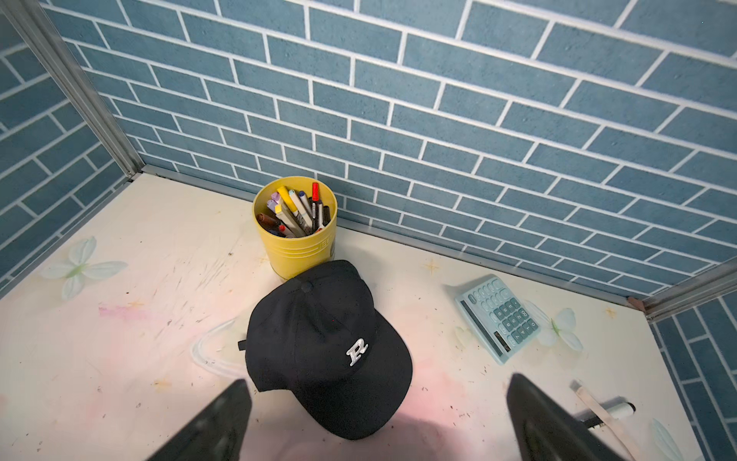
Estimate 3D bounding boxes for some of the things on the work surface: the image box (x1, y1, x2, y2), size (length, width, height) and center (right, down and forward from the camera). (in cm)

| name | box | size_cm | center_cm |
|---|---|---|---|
| yellow bucket | [253, 176, 337, 279] | [12.1, 11.7, 15.4] | [-11.8, 2.1, 44.1] |
| calculator | [455, 276, 540, 365] | [12.2, 11.9, 3.5] | [23.5, 15.1, 47.3] |

